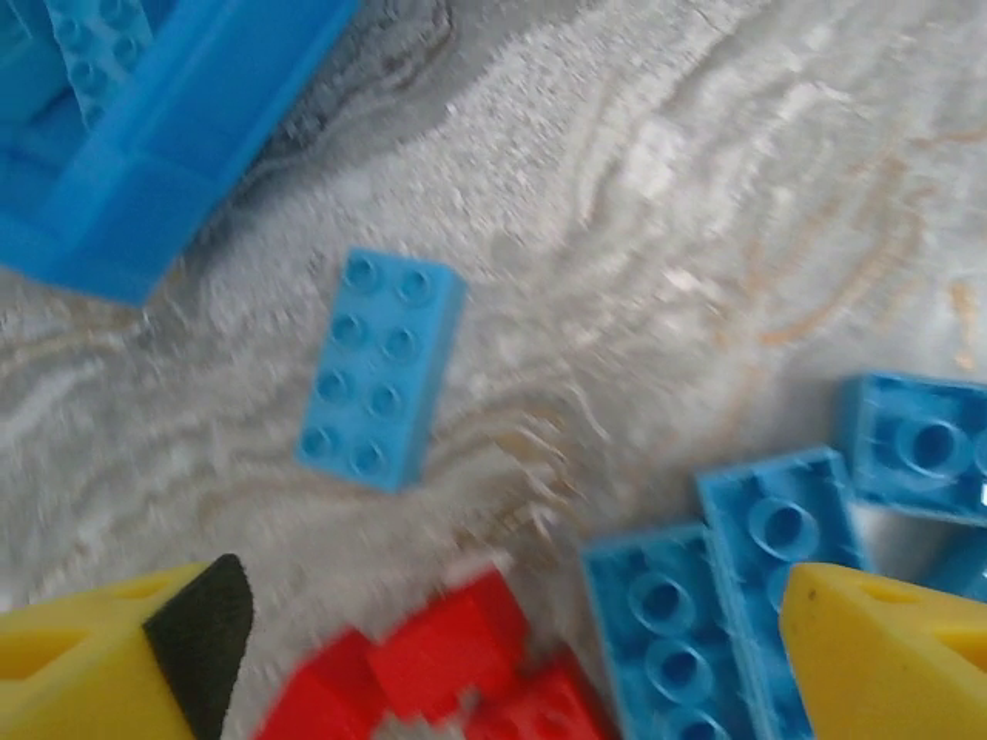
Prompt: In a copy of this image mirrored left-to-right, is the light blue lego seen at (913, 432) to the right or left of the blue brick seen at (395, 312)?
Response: Left.

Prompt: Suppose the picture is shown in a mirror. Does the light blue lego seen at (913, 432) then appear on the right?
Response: No.

